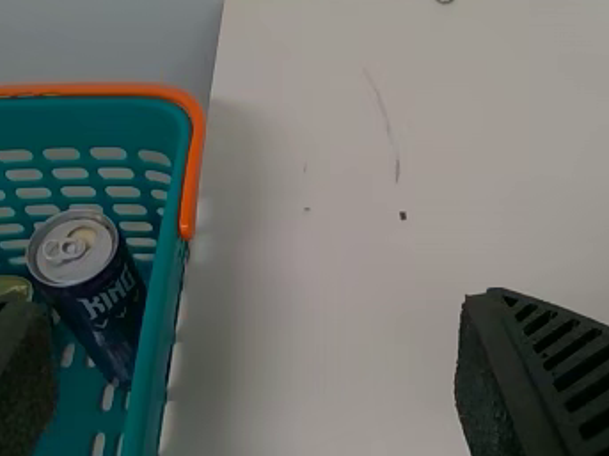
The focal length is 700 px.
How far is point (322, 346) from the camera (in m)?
0.375
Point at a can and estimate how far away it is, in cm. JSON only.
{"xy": [82, 268], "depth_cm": 39.6}
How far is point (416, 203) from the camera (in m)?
0.423
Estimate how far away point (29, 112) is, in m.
0.446
